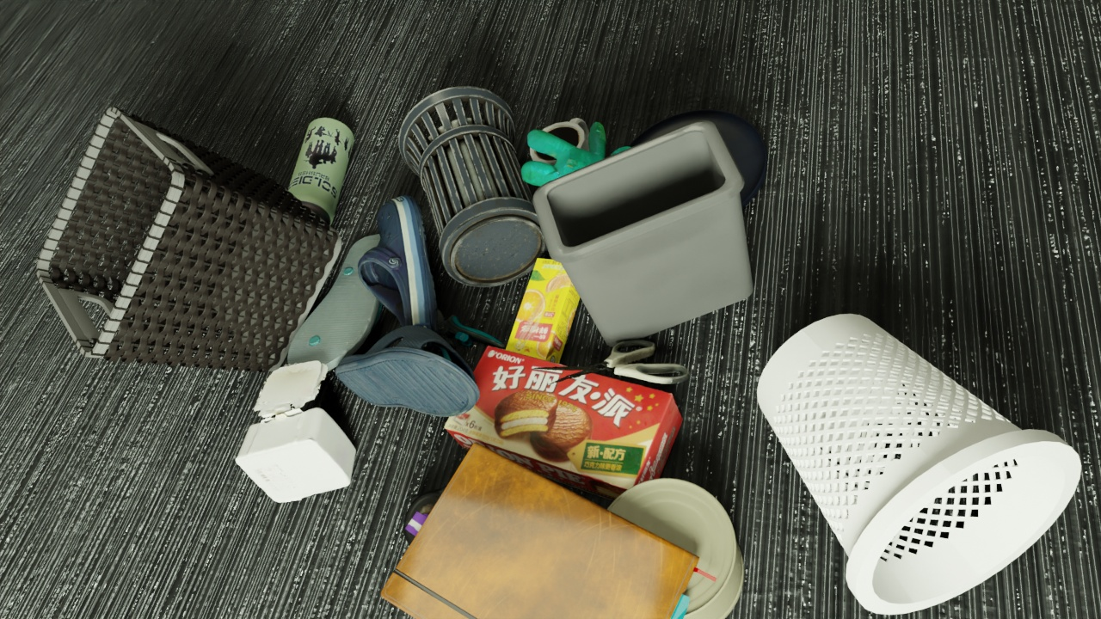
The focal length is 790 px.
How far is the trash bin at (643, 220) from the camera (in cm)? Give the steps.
Edges: (550, 256), (743, 179)
Actual size across the view ≈ 22.1 cm
Size in the image = √((743 − 550)² + (256 − 179)²) = 208 px
Depth = focal length × actual size / size in the image = 790 × 22.1 / 208 = 83.9 cm
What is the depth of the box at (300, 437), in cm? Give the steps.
Edges: (295, 363), (295, 501)
Actual size across the view ≈ 16.4 cm
Size in the image = 501 − 363 = 138 px
Depth = focal length × actual size / size in the image = 790 × 16.4 / 138 = 93.9 cm
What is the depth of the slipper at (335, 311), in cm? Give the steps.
Edges: (377, 234), (292, 364)
Actual size across the view ≈ 21.1 cm
Size in the image = √((377 − 292)² + (364 − 234)²) = 155 px
Depth = focal length × actual size / size in the image = 790 × 21.1 / 155 = 107.5 cm
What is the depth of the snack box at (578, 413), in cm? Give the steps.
Edges: (452, 417), (659, 477)
Actual size across the view ≈ 23.3 cm
Size in the image = √((659 − 452)² + (477 − 417)²) = 216 px
Depth = focal length × actual size / size in the image = 790 × 23.3 / 216 = 85.2 cm
